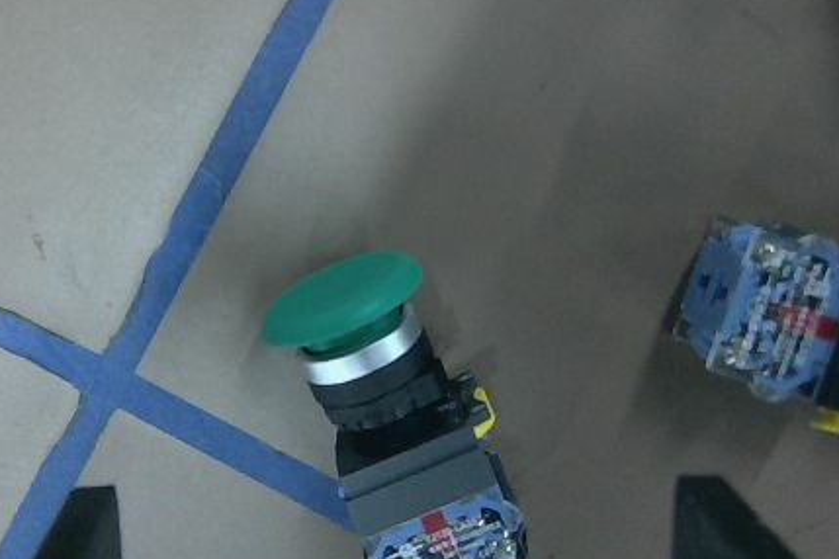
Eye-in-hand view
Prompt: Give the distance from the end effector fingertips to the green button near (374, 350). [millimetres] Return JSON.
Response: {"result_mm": 40}

